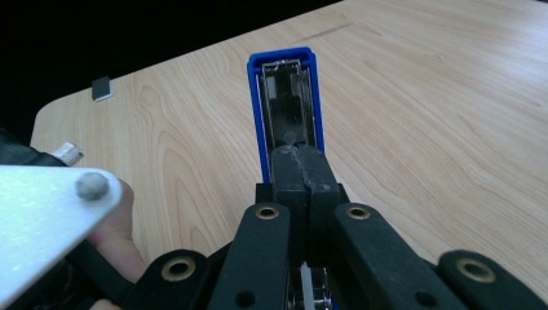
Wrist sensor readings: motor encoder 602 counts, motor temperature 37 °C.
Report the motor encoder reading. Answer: The motor encoder reads 602 counts.
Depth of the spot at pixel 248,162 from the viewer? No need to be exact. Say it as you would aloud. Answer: Nine inches
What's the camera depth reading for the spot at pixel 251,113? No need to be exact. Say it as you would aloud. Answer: Eleven inches
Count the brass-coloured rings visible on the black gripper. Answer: Four rings.
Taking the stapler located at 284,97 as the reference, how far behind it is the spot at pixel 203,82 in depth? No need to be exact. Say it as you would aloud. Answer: Eight inches
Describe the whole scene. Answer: A black gripper with brass-coloured rings is over a light wood-grain table, with a blue-edged object that looks like a stapler between its jaws. Part of a hand and a white panel are visible on the left, and a small dark item lies near the table's far edge. The background beyond the table is very dark.
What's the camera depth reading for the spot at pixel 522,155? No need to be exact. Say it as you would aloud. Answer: Eight inches
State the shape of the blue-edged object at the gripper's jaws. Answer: It is long and narrow, with a roughly rectangular outline.
